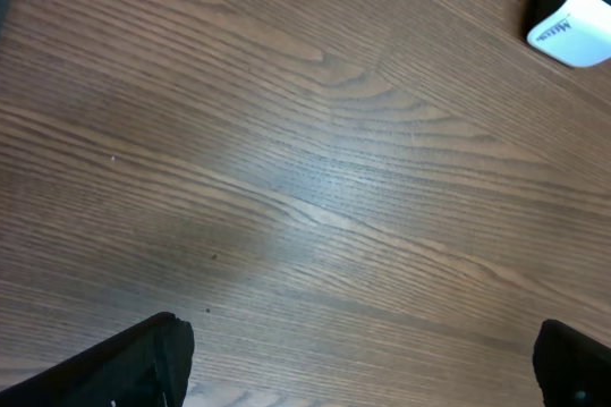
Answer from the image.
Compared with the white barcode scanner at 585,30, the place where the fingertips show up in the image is lower.
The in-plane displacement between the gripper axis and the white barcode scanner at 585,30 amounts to 0.206 metres right and 0.069 metres up.
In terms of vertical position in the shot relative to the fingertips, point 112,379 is further down.
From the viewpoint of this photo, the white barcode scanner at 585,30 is 0.331 metres away.
